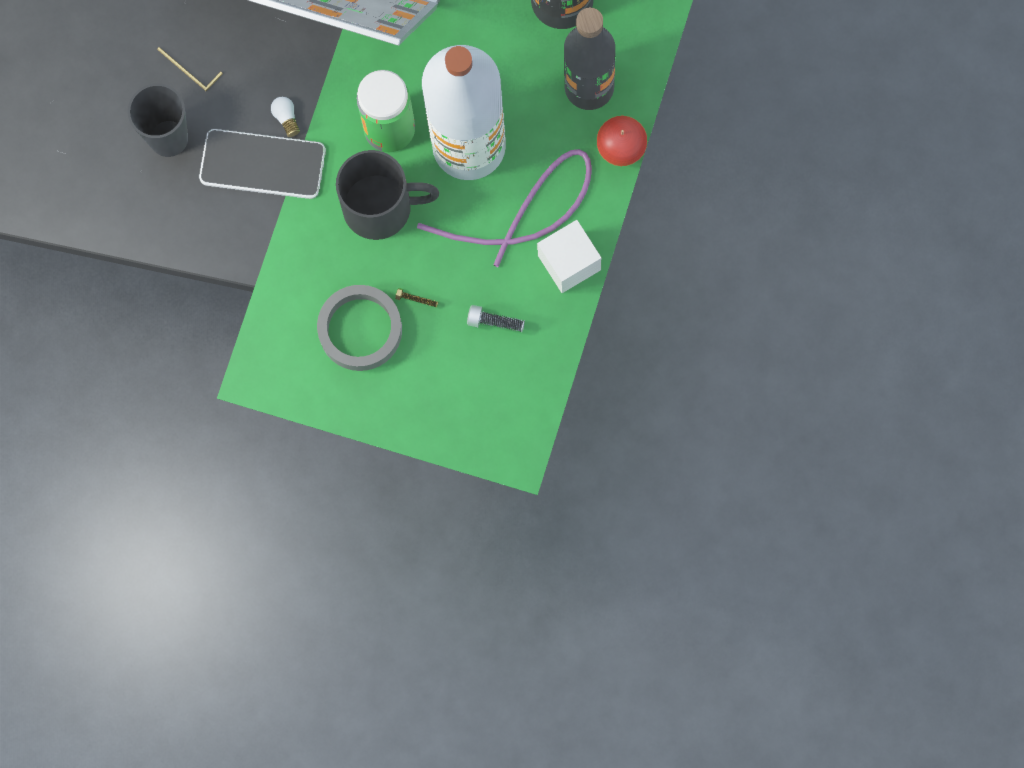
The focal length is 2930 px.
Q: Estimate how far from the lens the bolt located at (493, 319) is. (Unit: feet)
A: Roughly 11.3 feet.
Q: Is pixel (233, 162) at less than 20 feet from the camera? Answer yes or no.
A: Yes.
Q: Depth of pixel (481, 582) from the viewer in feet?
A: It's roughly 13.2 feet from the lens.
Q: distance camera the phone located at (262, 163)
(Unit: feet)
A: Approximately 11.5 feet.
